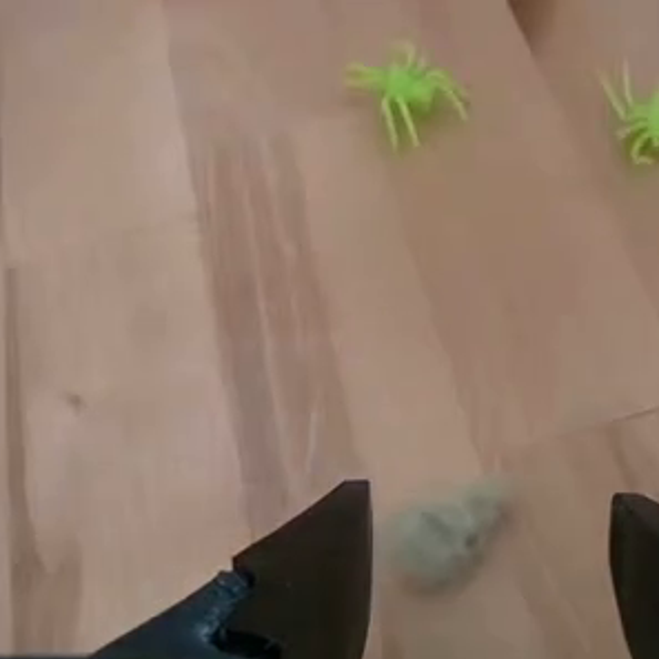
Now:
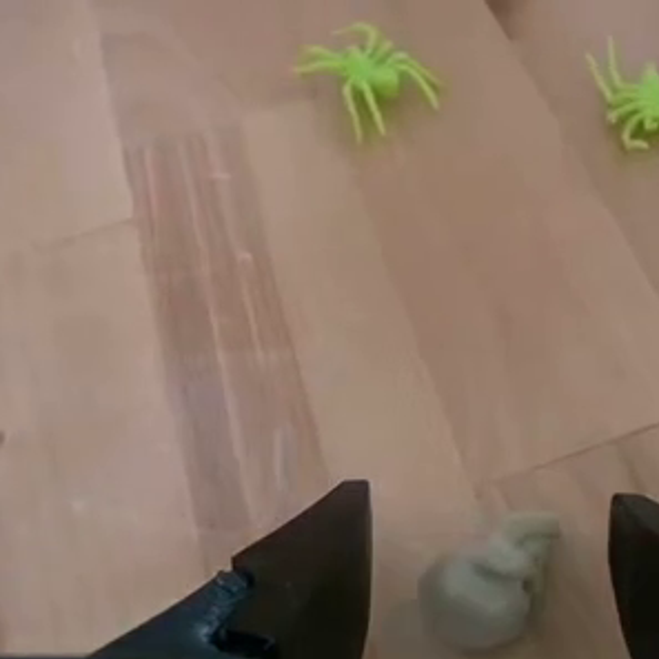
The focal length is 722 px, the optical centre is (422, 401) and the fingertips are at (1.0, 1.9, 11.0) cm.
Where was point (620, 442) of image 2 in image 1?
[610, 426]
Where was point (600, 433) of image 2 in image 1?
[592, 417]
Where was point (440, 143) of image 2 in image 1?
[467, 153]
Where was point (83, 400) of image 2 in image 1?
[149, 372]
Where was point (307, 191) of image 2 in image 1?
[346, 195]
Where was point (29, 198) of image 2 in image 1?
[105, 191]
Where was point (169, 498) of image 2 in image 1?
[220, 461]
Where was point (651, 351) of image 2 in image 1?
[643, 348]
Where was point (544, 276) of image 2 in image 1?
[552, 277]
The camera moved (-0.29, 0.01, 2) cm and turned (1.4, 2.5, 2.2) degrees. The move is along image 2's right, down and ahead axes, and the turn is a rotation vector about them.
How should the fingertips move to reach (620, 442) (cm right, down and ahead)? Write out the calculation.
Match in image 1: (610, 426)
Lens distortion: small
With the camera's turn undone = (610, 426) rotated by (-1.4, -2.5, -2.2) degrees = (578, 437)
Parallax in x = 578 − 620 = -42 px
Pixels from centre = 578 − 422 = 156 px
Depth = (focal length × move right − pixels from centre × move ahead) / parallax = (722 × (-0.29) − 156 × 2) / (-42) = (-209.38 − 312) / (-42) = -521.38 / (-42) = 12.4 cm
Right of the camera = (x − centre x) × depth / focal length = (620 − 422) × 12.4 / 722 = 3.4 cm
Down from the camera = (y − centre y) × depth / focal length = (442 − 401) × 12.4 / 722 = 0.7 cm
Offset = (right, down, depth) − fingertips = (3.4, 0.7, 12.4) − (1.0, 1.9, 11.0) = (2.4, -1.2, 1.4) cm
Between the fingers? no
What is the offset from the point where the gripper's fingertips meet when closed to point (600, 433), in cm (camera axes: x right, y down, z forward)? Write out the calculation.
Match in image 1: (592, 417)
Lens distortion: small
With the camera's turn undone = (592, 417) rotated by (-1.4, -2.5, -2.2) degrees = (560, 429)
Parallax in x = 560 − 600 = -40 px
Pixels from centre = 560 − 422 = 138 px
Depth = (focal length × move right − pixels from centre × move ahead) / parallax = (722 × (-0.29) − 138 × 2) / (-40) = (-209.38 − 276) / (-40) = -485.38 / (-40) = 12.1 cm
Right of the camera = (x − centre x) × depth / focal length = (600 − 422) × 12.1 / 722 = 3.0 cm
Down from the camera = (y − centre y) × depth / focal length = (433 − 401) × 12.1 / 722 = 0.5 cm
Offset = (right, down, depth) − fingertips = (3.0, 0.5, 12.1) − (1.0, 1.9, 11.0) = (2.0, -1.4, 1.1) cm
Between the fingers? no
